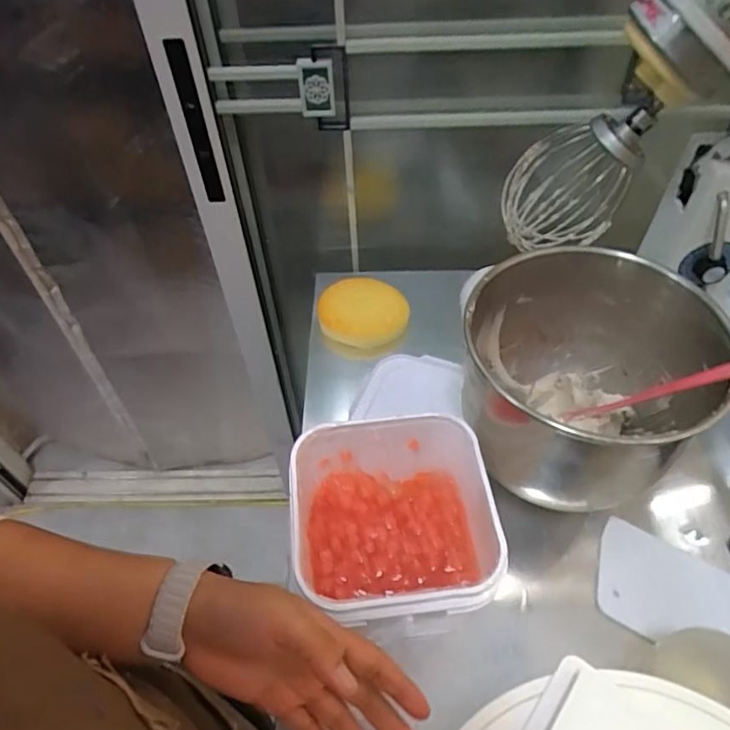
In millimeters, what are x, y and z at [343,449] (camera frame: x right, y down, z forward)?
(-21, 82, 538)

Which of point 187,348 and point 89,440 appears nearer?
point 187,348

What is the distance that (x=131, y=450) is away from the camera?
1.535 meters

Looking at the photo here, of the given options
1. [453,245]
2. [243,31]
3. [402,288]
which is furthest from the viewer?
[453,245]

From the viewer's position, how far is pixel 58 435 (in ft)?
5.321

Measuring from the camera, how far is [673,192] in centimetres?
63.4

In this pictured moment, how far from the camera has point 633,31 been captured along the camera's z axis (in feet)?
1.603

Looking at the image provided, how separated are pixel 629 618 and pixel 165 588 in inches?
17.16

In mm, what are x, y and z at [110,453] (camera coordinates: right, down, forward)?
(-721, 253, 1589)

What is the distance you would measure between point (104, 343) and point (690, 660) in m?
1.141

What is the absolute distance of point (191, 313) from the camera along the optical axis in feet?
3.795

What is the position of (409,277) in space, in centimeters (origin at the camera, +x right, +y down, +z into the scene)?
(6.9, -13.4, 86.3)

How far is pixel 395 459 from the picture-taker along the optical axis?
0.572 m

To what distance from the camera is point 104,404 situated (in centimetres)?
136.3

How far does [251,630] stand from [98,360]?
106.4 centimetres

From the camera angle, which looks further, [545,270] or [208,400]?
[208,400]

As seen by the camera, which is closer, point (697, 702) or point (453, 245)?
point (697, 702)

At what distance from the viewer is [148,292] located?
106.0 centimetres

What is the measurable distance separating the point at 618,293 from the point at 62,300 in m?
1.016

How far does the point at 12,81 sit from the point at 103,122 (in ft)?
0.467

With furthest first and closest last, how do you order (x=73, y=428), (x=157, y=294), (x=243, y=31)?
(x=73, y=428) → (x=157, y=294) → (x=243, y=31)

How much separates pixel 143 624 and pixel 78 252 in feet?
2.799

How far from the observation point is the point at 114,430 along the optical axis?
1.466 meters
